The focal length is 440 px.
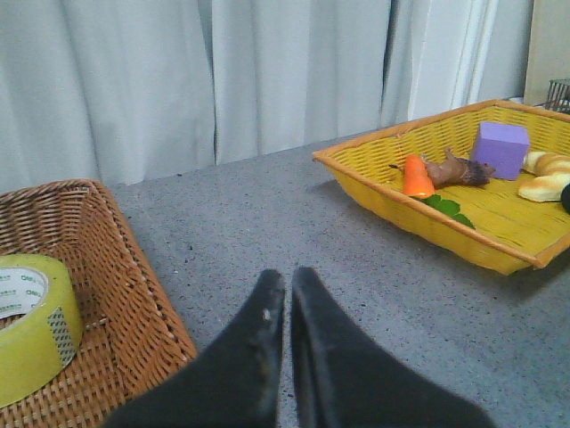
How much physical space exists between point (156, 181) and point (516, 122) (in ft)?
1.85

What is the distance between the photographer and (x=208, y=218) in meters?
0.53

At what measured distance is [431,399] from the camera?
0.183 ft

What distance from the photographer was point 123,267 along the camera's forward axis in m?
0.35

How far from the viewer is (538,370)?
1.138ft

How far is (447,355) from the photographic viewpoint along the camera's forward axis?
35.8cm

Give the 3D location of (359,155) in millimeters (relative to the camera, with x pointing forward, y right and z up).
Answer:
(584, 98, 54)

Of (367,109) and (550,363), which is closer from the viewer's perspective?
(550,363)

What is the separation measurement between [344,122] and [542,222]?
36.7 centimetres

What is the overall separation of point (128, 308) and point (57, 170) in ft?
0.98

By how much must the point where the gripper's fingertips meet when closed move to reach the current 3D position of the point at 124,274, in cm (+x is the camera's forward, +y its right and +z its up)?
(23.1, -12.7, -2.8)

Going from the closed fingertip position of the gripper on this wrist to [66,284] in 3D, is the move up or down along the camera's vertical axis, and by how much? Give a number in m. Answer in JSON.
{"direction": "down", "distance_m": 0.031}

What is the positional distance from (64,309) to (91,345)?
46mm

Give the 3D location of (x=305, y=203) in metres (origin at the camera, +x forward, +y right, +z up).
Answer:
(0.570, 0.025, -0.010)

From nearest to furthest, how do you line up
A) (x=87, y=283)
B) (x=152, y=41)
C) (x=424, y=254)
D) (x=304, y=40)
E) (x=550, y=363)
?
1. (x=550, y=363)
2. (x=87, y=283)
3. (x=424, y=254)
4. (x=152, y=41)
5. (x=304, y=40)

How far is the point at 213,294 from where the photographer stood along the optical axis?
0.41 m

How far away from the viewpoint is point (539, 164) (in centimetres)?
61.2

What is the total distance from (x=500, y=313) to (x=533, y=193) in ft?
0.76

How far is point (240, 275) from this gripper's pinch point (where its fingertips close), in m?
0.33

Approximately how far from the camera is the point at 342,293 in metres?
0.42

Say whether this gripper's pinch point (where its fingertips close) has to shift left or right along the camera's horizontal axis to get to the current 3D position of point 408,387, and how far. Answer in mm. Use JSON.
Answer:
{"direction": "right", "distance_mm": 17}

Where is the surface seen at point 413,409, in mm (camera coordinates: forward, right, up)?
(53, 15, -25)

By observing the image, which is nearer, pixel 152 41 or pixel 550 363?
pixel 550 363

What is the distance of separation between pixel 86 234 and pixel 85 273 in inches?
1.68

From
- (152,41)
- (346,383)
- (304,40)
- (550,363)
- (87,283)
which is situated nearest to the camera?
(346,383)

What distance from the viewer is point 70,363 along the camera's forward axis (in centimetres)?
32.5
